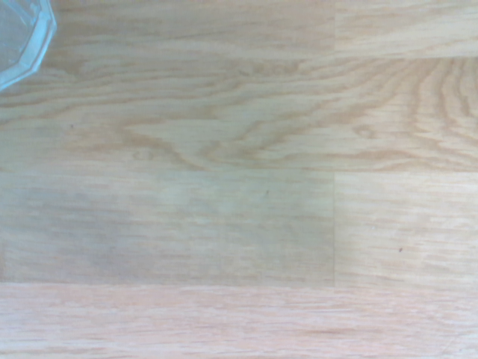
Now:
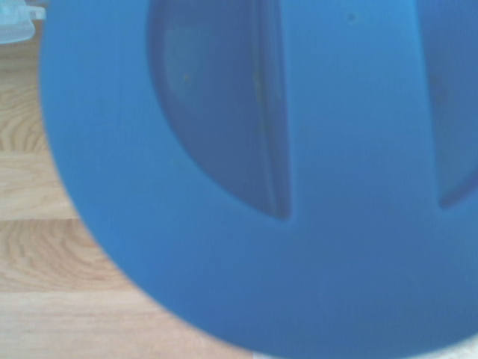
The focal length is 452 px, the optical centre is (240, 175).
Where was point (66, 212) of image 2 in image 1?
out of view
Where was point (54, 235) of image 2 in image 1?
out of view
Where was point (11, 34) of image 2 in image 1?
out of view
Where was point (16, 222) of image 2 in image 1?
[452, 60]
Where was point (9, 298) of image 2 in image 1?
[447, 181]
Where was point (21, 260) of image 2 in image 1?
[464, 122]
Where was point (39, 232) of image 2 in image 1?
out of view
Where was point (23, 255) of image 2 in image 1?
[467, 113]
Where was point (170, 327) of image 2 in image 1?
out of view
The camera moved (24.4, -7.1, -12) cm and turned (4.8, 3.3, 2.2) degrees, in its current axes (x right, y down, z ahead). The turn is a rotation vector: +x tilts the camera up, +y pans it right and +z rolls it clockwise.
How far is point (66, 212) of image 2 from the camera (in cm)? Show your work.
Same point in image 1: out of view, so can't triangulate
Depth by eye ≈ 33.4 cm
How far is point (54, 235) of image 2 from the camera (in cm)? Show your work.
Same point in image 1: out of view, so can't triangulate
Depth by eye ≈ 33.2 cm
